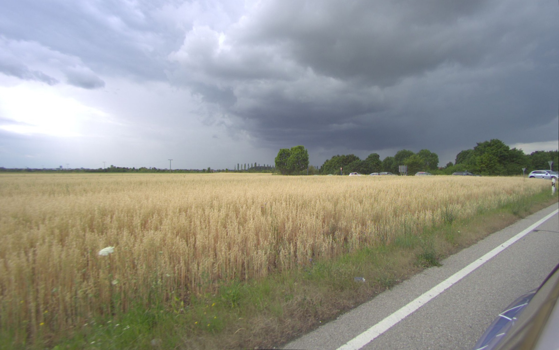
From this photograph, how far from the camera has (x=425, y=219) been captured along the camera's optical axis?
7303 millimetres

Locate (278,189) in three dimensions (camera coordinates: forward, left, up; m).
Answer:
(7.71, -0.08, -0.47)

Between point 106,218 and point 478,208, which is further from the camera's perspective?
point 478,208

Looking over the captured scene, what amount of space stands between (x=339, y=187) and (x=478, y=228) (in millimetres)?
3554

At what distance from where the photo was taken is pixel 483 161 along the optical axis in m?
73.3

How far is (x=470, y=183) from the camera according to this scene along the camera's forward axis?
13.5 metres

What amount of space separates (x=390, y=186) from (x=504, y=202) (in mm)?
4873

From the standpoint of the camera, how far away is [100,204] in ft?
16.4

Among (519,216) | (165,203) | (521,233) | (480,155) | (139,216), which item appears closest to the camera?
(139,216)

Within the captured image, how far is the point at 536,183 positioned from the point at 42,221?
24.8 m

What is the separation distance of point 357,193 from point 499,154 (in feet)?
278

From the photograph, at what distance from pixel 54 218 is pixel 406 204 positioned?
769 cm

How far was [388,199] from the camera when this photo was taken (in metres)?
7.74

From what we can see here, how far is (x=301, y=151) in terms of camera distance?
72.3 metres

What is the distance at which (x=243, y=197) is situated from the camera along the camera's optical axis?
633 cm

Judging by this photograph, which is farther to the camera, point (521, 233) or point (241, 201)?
point (521, 233)

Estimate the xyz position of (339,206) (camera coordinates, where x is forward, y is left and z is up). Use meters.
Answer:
(6.66, -1.48, -0.77)

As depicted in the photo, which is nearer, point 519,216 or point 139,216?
point 139,216

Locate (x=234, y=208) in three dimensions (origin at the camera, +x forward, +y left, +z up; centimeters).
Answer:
(567, 81, -69)

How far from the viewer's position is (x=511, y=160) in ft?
239

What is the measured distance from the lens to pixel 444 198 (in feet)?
30.4

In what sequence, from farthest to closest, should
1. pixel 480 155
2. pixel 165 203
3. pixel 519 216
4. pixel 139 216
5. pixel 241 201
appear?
pixel 480 155 → pixel 519 216 → pixel 241 201 → pixel 165 203 → pixel 139 216

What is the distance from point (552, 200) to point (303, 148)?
2350 inches
